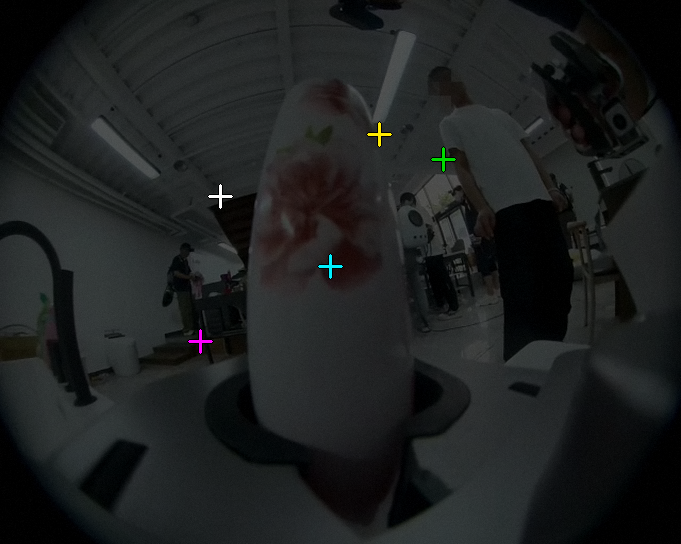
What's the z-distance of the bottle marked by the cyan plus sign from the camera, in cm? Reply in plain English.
The photo places the bottle marked by the cyan plus sign at a depth of 5 cm.
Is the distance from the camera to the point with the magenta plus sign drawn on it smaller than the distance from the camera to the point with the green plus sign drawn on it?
yes
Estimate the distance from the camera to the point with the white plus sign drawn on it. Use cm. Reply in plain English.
The scene depth at the point with the white plus sign drawn on it is 236 cm.
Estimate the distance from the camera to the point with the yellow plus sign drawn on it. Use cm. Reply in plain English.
The scene depth at the point with the yellow plus sign drawn on it is 216 cm.
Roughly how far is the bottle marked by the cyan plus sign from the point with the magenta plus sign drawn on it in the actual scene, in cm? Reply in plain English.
The point with the magenta plus sign drawn on it lies at a distance from the bottle marked by the cyan plus sign of about 323 cm.
